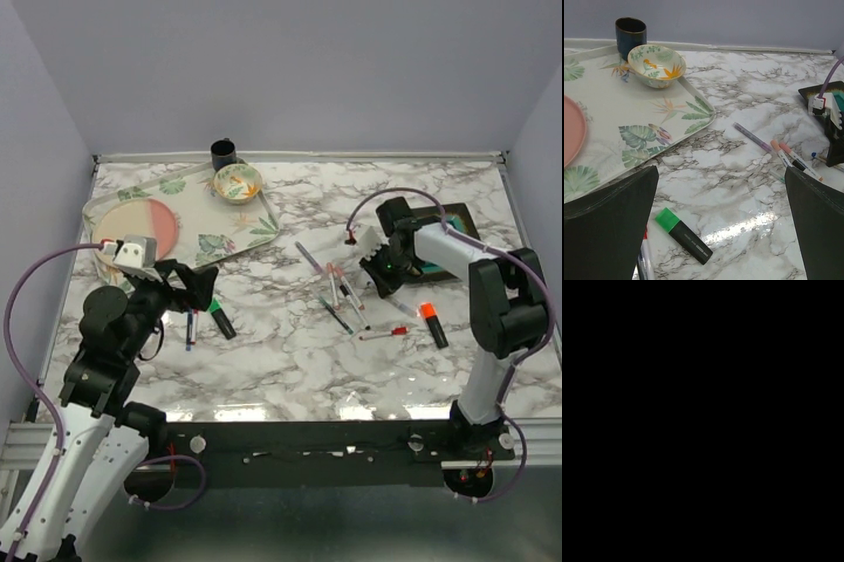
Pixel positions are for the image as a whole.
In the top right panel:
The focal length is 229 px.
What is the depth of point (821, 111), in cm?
44.1
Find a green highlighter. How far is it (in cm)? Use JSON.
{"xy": [685, 236], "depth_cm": 35.1}
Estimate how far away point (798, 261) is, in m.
0.396
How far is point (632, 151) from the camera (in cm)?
41.4
